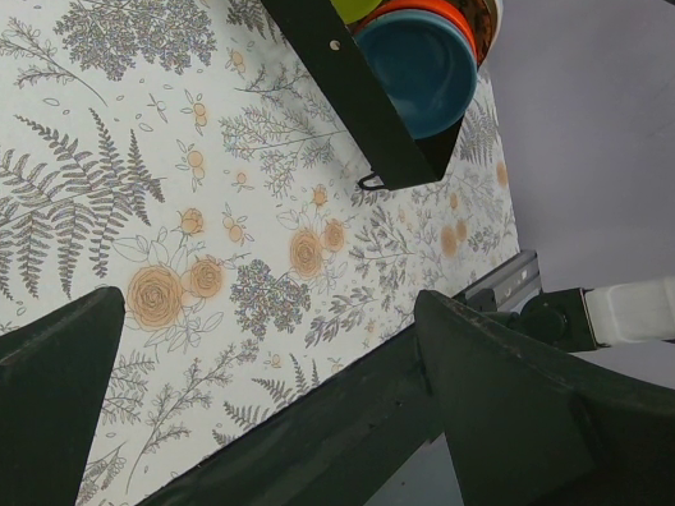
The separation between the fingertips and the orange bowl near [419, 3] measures 34.6 cm.
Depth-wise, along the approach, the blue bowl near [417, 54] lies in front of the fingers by 31.4 cm.
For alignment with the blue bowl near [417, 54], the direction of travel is right.
